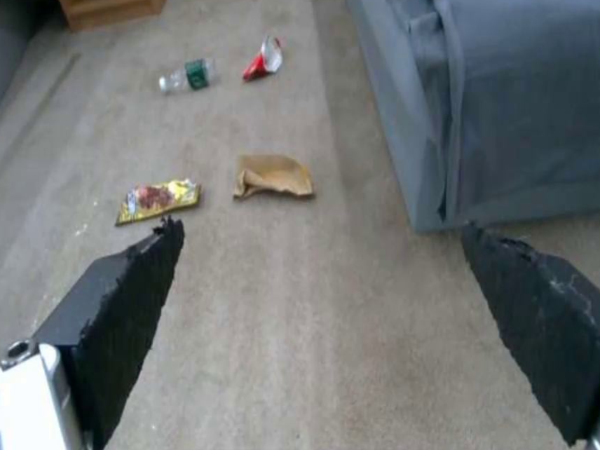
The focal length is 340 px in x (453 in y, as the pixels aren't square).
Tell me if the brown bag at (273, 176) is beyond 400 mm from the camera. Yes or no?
yes

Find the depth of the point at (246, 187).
around 763 mm

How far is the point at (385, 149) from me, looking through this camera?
around 798 mm

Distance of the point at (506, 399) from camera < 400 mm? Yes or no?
no

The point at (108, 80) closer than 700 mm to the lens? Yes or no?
no

